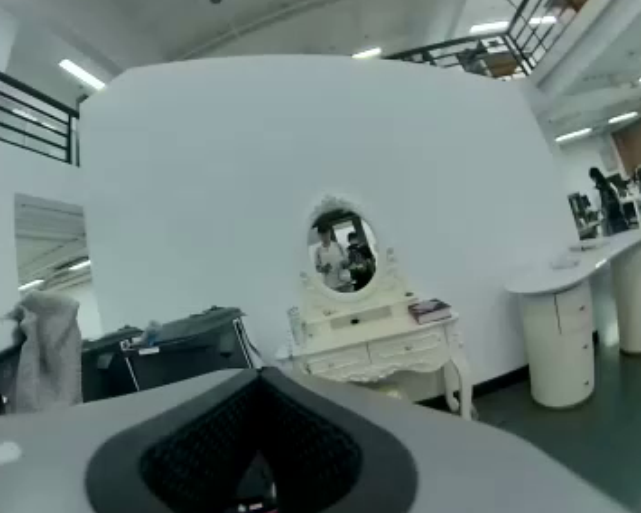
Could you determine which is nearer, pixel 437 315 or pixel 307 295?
pixel 437 315

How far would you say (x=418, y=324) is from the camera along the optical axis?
1406mm

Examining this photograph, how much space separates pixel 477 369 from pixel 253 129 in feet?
7.660

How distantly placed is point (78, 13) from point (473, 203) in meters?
5.012

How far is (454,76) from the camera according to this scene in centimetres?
179.7

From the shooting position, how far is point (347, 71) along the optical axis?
1.856 metres

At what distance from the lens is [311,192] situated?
184.0 centimetres

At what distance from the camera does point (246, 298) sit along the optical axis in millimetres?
1862

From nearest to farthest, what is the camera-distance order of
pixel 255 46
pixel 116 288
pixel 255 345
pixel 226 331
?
pixel 226 331 < pixel 255 345 < pixel 116 288 < pixel 255 46

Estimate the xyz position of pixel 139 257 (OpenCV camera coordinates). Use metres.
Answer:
(-1.494, 0.022, 1.957)

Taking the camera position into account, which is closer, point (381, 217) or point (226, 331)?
point (226, 331)

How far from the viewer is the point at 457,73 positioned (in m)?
1.795

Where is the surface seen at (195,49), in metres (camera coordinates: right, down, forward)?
(-2.051, -3.678, 3.718)

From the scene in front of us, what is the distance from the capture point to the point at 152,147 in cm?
196.3

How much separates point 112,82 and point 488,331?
13.436 feet

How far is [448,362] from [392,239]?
805 millimetres

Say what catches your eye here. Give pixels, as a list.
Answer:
- mirror (342,250)

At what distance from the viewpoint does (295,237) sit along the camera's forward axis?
1844 millimetres
